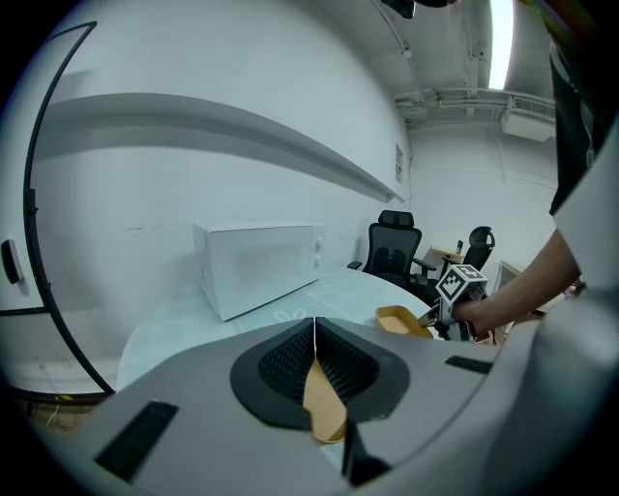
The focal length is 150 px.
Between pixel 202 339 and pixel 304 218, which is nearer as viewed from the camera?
pixel 202 339

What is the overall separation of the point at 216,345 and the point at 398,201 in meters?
2.791

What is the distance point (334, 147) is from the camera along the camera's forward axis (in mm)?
858

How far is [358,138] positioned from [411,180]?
2050 millimetres

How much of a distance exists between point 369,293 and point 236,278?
1.654ft

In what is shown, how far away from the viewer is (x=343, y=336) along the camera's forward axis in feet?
0.255

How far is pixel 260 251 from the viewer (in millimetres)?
391

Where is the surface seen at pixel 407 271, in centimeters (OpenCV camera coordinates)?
(91.2, 24.3, 123.1)

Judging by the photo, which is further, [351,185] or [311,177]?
[351,185]

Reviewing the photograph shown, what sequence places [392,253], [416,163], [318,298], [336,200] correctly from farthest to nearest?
[416,163] → [392,253] → [336,200] → [318,298]

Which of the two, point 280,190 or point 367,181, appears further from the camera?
point 367,181

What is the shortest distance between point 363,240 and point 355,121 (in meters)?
1.254

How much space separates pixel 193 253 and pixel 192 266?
0.220 ft

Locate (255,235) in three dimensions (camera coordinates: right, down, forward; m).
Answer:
(-0.146, -0.027, 0.369)

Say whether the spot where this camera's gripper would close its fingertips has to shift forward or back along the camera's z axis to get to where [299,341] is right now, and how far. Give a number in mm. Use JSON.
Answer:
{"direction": "back", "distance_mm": 24}

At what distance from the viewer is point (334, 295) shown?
541 millimetres

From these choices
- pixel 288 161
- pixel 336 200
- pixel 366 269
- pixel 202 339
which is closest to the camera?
pixel 202 339

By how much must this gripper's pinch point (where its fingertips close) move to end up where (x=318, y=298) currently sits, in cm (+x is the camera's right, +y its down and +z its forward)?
(1.9, 14.1, 40.9)

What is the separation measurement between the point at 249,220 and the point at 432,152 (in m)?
3.308

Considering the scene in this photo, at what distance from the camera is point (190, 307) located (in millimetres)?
369

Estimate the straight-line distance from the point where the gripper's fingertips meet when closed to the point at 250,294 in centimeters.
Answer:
34.6

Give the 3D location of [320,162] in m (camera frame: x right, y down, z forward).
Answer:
(0.068, -0.630, 1.007)

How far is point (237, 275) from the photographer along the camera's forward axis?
350 millimetres

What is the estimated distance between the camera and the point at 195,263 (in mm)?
585

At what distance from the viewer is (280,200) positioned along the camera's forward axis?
84.6 cm

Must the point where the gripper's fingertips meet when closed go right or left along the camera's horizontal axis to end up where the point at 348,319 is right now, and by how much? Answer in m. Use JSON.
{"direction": "right", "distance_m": 0.106}

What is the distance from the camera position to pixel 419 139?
2104mm
